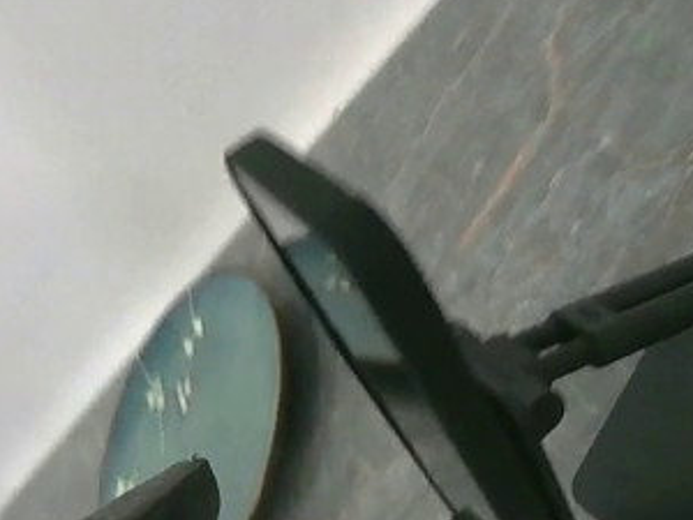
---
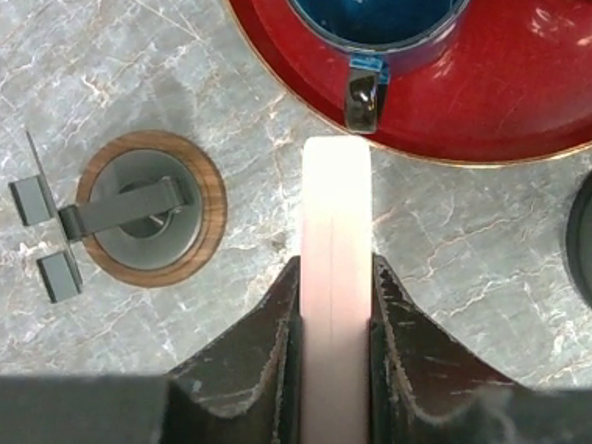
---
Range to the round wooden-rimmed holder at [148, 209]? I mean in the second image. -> 0.340 m.
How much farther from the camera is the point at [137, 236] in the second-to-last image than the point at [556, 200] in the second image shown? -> 0.344 m.
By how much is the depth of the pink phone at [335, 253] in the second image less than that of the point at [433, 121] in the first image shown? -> 0.380 m.
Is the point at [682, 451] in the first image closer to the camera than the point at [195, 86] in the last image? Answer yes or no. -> Yes.
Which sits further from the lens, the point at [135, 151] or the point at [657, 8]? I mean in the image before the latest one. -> The point at [135, 151].
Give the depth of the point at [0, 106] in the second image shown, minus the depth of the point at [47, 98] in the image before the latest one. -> -0.195 m.
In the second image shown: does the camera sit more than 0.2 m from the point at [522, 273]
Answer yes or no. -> Yes.
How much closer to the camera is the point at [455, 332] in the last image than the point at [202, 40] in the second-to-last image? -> 0.226 m.
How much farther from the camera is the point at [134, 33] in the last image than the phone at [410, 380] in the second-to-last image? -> 0.183 m.
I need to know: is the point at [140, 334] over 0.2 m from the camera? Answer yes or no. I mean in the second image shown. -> Yes.
